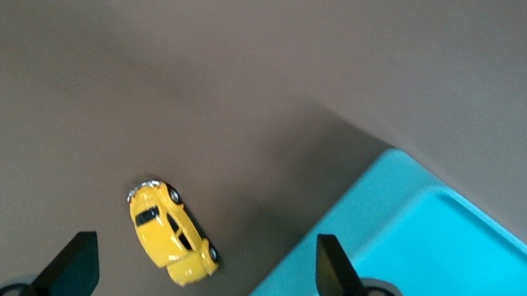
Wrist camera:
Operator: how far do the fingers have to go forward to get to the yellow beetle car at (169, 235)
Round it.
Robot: 0.16 meters.
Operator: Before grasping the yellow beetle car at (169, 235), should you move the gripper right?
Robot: No.
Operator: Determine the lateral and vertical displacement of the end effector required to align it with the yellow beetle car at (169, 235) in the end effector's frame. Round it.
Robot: 0.05 meters to the left / 0.07 meters down.
